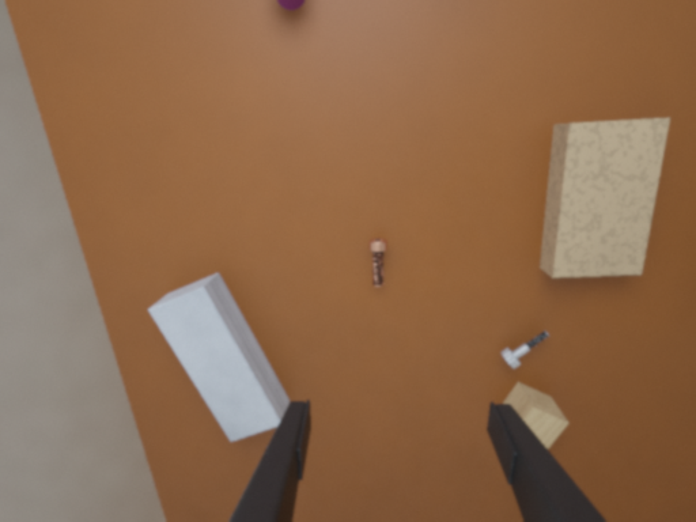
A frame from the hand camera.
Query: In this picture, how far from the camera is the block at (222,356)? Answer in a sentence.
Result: It's about 10.9 in away.
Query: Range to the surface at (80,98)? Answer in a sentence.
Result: It's roughly 10.1 in from the lens.
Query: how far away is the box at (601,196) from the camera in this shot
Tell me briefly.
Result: Estimated at 9.4 in.
